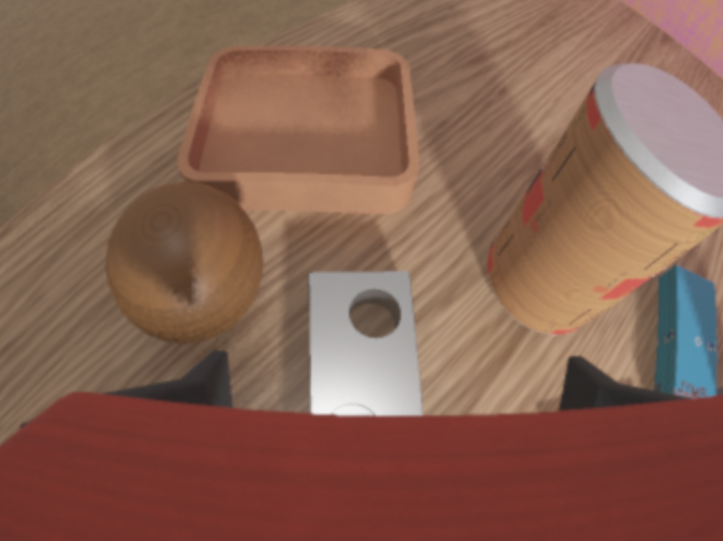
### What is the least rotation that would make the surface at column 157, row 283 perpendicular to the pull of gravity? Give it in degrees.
38

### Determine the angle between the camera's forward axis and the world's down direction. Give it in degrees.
26

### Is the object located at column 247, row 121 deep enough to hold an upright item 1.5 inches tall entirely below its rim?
No

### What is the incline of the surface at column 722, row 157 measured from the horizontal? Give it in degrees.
0

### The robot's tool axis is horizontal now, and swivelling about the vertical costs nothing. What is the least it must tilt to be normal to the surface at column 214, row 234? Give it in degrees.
54

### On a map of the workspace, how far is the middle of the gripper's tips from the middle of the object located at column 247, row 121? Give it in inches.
6.5

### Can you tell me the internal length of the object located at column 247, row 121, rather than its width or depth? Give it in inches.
4.4

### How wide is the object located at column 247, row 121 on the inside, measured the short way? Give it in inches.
3.8

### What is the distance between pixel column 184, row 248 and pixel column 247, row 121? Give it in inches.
5.1

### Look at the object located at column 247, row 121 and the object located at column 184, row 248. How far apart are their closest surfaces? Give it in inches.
0.6

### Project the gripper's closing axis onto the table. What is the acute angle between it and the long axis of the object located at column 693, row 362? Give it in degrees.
73

